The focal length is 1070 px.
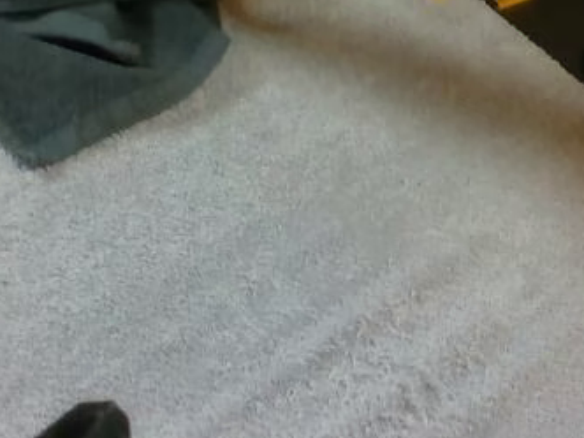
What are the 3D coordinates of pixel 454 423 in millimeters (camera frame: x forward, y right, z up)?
(499, 76, -96)

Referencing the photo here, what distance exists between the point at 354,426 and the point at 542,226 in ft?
0.652

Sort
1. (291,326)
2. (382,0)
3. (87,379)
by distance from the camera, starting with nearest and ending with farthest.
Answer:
1. (87,379)
2. (291,326)
3. (382,0)

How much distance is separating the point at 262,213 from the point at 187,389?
0.377 ft

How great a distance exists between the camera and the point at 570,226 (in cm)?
62.2

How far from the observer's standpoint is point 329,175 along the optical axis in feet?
1.915

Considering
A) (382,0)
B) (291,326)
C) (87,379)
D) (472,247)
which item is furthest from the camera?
(382,0)

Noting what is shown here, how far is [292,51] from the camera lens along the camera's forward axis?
0.645 m

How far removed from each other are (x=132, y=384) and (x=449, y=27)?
14.65 inches

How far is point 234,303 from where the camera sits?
505mm

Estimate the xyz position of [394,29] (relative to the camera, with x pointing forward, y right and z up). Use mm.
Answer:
(697, 67, 125)

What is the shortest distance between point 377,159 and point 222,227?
0.116m

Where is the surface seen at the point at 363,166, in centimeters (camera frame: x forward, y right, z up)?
(59.7, 4.0, 3.0)

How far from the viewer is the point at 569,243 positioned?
2.008 feet

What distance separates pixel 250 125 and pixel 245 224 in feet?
0.240

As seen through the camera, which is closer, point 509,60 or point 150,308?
point 150,308

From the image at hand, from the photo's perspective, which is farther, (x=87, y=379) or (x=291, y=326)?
(x=291, y=326)

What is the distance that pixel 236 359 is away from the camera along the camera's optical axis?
485mm

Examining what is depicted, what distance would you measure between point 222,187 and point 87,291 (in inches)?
3.88

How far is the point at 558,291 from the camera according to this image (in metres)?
0.582

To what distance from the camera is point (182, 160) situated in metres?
0.555

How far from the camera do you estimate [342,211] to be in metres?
0.568
